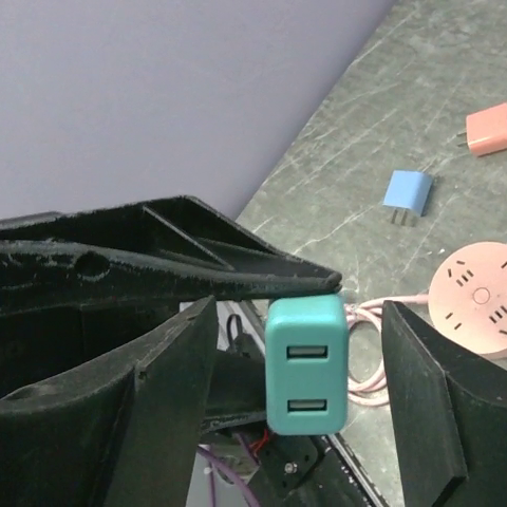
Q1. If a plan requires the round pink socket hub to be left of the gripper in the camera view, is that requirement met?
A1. no

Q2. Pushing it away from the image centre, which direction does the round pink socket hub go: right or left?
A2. right

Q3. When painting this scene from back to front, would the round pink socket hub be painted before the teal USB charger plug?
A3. yes

